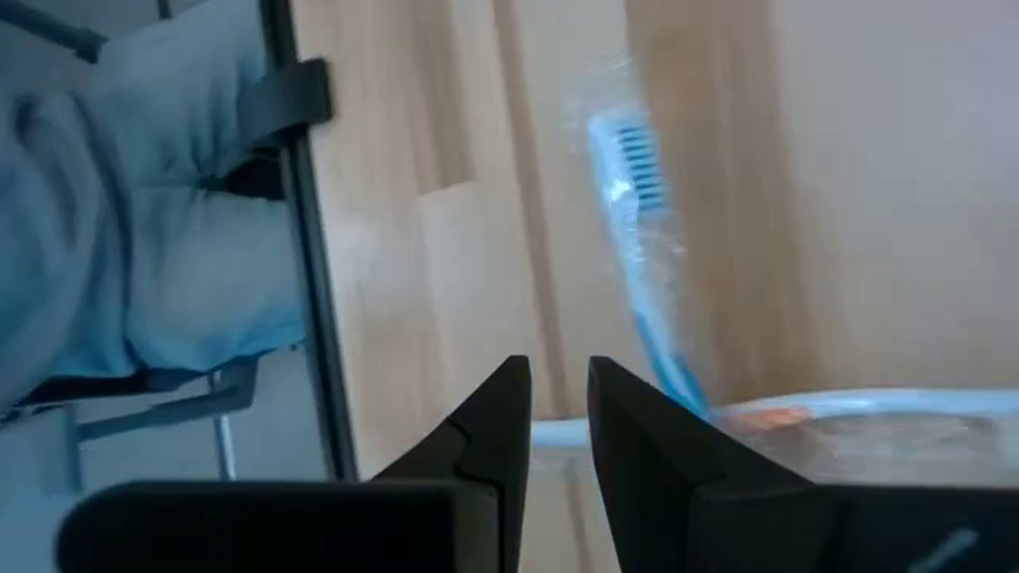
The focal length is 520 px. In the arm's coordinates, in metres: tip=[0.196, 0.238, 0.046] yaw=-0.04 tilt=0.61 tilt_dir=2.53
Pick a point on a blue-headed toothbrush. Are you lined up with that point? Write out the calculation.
Blue-headed toothbrush: pixel (639, 253)
Spot straight below the gripper: (637, 343)
Error right in the picture ≈ 0.000 m
Error up in the picture ≈ 0.028 m
Picture right, in the arm's axes = (cos(yaw), sin(yaw)) = (cos(-0.04), sin(-0.04)) = (0.999, -0.040)
Picture up, in the arm's axes = (-sin(yaw), cos(yaw)) = (0.040, 0.999)
Move = error right × picture right + error up × picture up = 0.000 × (0.999, -0.040) + 0.028 × (0.040, 0.999) = (0.001, 0.028) m
New position = tip + move = (0.196, 0.238) + (0.001, 0.028) = (0.197, 0.266) m
Distance to move = √(0.001² + 0.028²) = 0.028 m
Lined up (within 0.02 m)? 0.028 ≥ 0.02, so no
